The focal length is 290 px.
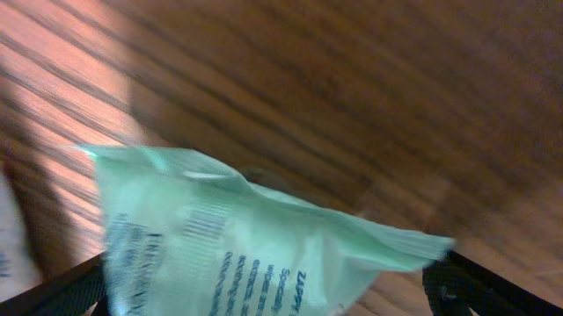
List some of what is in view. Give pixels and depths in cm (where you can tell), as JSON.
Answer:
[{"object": "pale green packet", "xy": [255, 254]}, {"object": "pale strip", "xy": [9, 233], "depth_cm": 10.1}]

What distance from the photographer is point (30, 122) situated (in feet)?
0.29

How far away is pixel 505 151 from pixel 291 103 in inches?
2.59

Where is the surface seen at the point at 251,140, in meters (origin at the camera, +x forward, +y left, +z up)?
(0.088, 0.010, 0.006)

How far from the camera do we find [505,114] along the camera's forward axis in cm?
8.1

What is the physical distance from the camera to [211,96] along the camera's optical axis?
0.272 ft

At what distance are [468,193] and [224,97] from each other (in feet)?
0.27

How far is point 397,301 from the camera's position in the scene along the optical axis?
112mm

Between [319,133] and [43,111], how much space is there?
0.09m

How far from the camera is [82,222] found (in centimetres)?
10.4

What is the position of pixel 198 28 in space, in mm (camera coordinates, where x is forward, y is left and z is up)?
(76, 23, 35)

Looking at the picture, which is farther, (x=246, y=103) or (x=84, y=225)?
(x=84, y=225)

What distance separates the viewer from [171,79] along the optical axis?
0.267ft

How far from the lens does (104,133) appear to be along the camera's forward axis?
0.09 meters

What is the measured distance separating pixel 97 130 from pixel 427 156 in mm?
103

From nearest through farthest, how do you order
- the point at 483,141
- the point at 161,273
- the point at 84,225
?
the point at 161,273
the point at 483,141
the point at 84,225

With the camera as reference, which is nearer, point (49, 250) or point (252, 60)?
point (252, 60)

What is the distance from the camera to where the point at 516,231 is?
9.6cm
